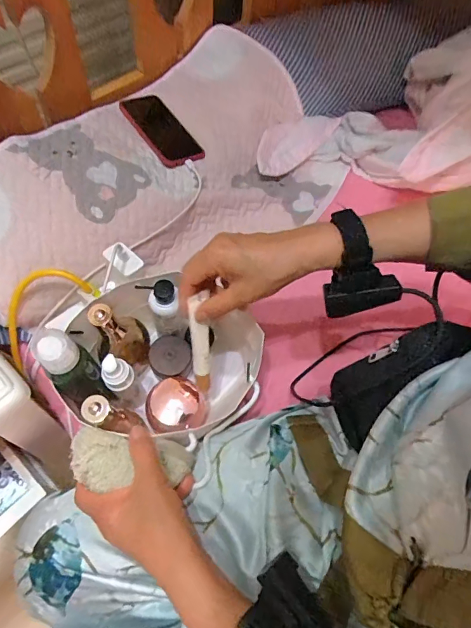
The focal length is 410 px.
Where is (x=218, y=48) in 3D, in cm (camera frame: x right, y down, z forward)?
(-3.0, -46.8, 72.1)

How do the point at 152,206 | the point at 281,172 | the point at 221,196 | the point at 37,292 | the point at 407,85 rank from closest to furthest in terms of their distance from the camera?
1. the point at 37,292
2. the point at 152,206
3. the point at 221,196
4. the point at 281,172
5. the point at 407,85

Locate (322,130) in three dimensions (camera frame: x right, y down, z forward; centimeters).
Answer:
(16.3, -34.3, 76.6)

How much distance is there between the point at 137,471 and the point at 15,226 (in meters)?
0.355

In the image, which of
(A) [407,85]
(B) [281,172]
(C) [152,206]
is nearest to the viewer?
(C) [152,206]

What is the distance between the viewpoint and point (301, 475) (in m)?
0.394

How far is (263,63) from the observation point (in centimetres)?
71.6

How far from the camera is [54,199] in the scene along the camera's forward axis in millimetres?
537

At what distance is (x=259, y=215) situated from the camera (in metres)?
0.679

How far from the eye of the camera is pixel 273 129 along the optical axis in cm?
73.2

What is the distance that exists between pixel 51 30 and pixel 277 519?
2.274 feet

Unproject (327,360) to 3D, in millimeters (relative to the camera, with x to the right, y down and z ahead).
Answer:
(128, 65, 572)

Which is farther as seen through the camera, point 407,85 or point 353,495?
point 407,85

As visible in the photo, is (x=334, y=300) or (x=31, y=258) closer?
(x=334, y=300)

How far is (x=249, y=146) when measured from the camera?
0.696 meters

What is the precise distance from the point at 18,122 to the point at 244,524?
0.656 metres

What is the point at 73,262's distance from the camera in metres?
0.535

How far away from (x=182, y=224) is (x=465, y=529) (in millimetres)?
506

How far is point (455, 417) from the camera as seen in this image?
27.5cm

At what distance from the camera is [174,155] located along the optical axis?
25.63 inches

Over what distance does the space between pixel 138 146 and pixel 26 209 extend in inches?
8.18

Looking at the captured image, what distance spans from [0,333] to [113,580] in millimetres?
325

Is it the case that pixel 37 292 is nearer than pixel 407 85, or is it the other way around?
pixel 37 292
